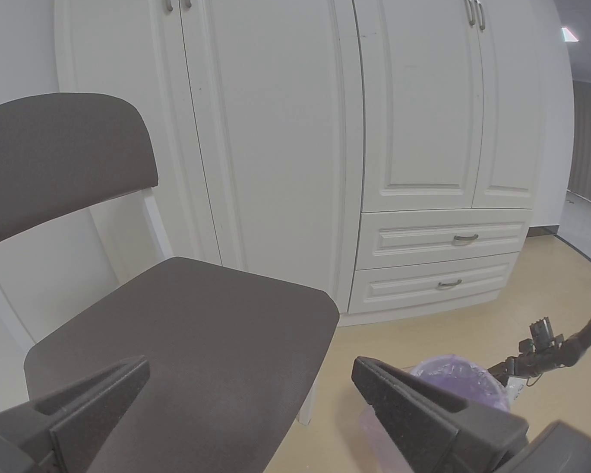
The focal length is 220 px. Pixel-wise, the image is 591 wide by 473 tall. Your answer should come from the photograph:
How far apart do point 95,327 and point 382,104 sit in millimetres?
734

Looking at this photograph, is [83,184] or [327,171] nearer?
[83,184]

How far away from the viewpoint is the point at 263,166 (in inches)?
20.88

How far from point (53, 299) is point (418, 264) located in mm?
1241

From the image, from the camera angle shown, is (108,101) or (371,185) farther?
(371,185)

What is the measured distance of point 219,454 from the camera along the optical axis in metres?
0.12

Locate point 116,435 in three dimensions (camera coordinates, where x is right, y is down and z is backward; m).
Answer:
(-0.152, 0.183, -0.113)

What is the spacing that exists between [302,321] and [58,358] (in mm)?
342

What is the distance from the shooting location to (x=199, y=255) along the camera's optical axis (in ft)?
2.01

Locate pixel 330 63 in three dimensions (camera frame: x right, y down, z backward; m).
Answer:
(0.094, -0.392, -0.446)

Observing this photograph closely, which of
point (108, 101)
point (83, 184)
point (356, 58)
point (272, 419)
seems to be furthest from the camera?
point (356, 58)

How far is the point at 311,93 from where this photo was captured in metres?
0.47

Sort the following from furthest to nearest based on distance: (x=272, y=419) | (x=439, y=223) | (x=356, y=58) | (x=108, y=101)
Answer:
(x=439, y=223) → (x=356, y=58) → (x=108, y=101) → (x=272, y=419)

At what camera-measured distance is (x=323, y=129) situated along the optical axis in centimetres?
51.0

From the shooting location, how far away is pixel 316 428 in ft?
1.55

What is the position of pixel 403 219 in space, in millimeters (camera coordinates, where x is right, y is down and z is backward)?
(315, -52, -633)

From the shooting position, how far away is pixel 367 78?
46.9cm

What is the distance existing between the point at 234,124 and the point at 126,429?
0.57 metres

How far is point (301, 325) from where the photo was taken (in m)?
0.27

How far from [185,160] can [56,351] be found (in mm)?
483

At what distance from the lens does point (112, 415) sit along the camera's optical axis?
46 mm

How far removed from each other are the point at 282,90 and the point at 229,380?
0.55 metres

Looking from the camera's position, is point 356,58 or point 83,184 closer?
point 83,184
